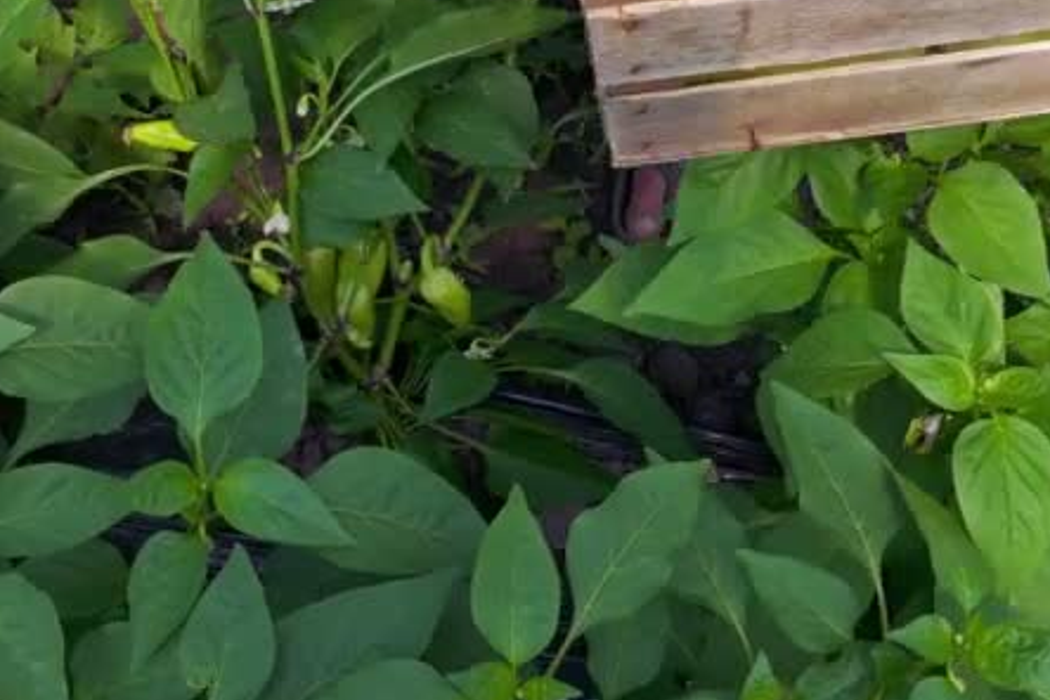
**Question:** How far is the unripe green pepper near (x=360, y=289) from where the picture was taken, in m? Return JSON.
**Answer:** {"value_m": 1.370}

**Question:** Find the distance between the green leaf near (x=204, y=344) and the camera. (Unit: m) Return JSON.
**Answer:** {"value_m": 1.061}

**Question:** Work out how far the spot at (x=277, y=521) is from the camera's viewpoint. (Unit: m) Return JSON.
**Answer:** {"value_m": 1.050}

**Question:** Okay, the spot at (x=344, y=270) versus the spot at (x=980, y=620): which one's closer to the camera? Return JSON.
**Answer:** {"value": "spot at (x=980, y=620)"}

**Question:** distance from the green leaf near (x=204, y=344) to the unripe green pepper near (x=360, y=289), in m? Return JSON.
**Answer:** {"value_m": 0.316}

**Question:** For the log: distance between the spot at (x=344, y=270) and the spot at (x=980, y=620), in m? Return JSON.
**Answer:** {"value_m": 0.526}

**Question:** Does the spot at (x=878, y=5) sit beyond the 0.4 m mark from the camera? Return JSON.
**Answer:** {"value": true}

